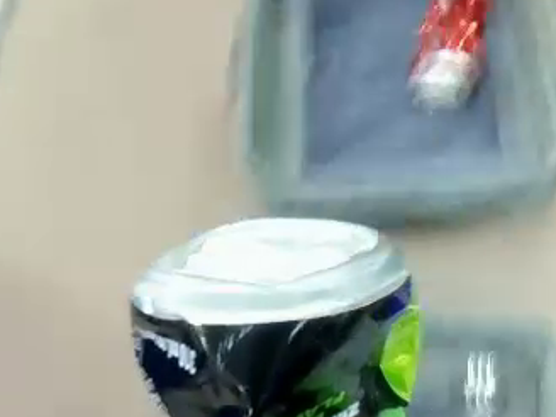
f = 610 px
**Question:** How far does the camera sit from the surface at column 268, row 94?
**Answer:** 0.497 meters

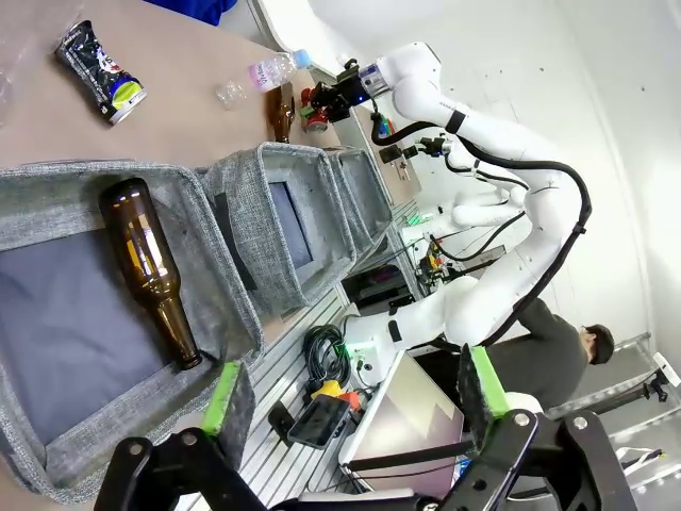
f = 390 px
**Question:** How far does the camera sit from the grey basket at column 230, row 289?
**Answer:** 0.405 meters

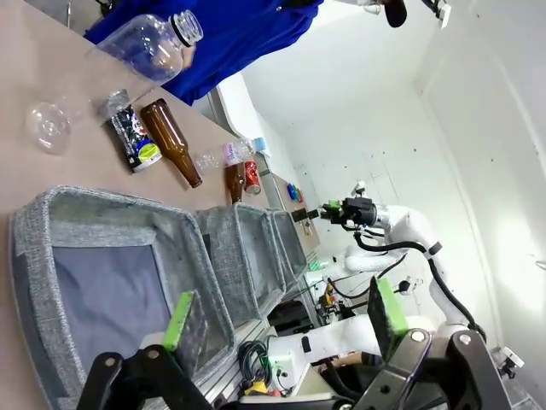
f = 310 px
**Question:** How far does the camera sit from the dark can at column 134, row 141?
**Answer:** 0.440 meters

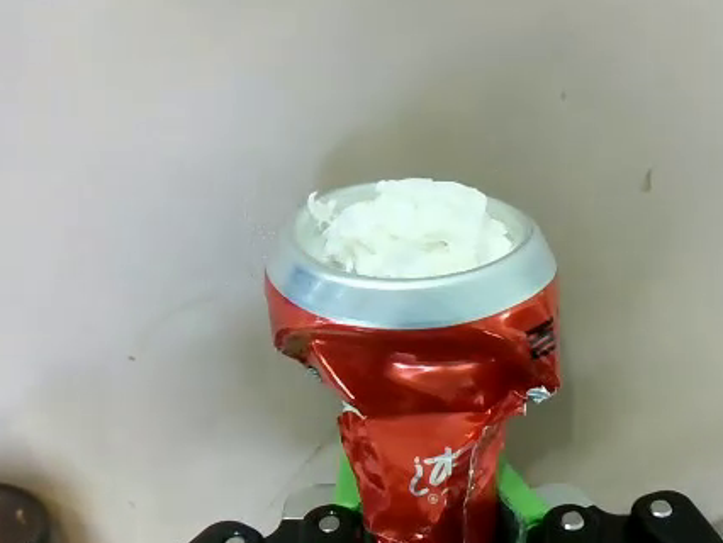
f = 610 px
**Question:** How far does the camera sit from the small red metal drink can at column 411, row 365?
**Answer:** 0.106 meters

